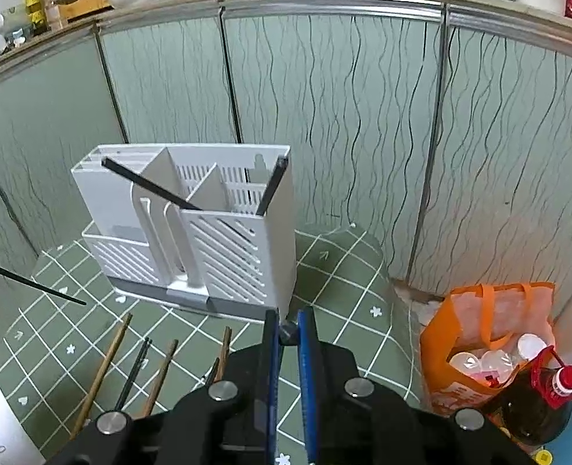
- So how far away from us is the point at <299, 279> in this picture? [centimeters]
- 45.4 cm
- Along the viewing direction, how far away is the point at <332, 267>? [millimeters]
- 463 mm
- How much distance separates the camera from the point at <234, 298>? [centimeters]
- 38.2 cm
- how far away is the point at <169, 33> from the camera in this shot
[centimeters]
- 72.7 cm
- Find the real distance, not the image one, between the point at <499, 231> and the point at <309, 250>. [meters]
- 0.446 m
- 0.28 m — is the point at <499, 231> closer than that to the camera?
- no
